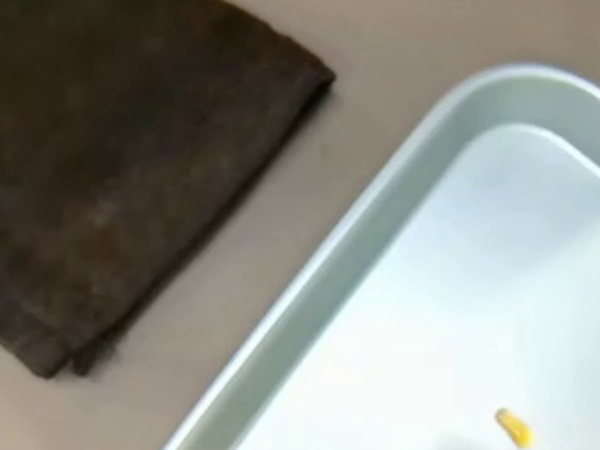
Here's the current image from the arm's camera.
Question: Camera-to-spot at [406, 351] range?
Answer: around 24.7 cm

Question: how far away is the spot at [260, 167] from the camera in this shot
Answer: around 27.0 cm

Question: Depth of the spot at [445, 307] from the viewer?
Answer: around 25.2 cm

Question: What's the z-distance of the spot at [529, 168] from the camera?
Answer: around 26.7 cm

